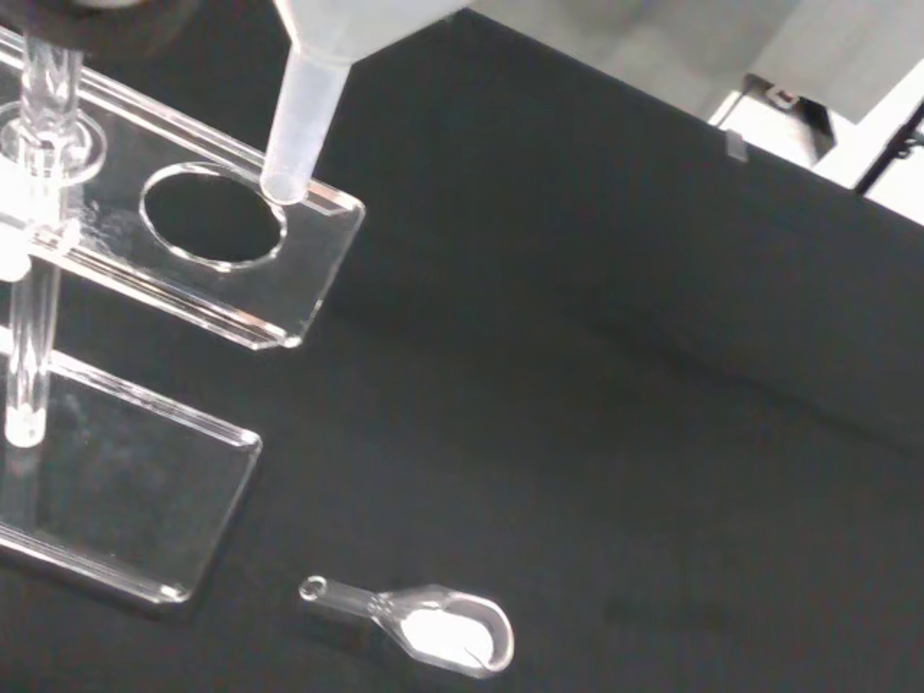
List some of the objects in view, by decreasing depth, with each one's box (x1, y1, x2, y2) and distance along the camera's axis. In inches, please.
1. clear glass scoop: [299, 576, 514, 679], 16.8 in
2. clear glass tube: [300, 576, 383, 618], 16.4 in

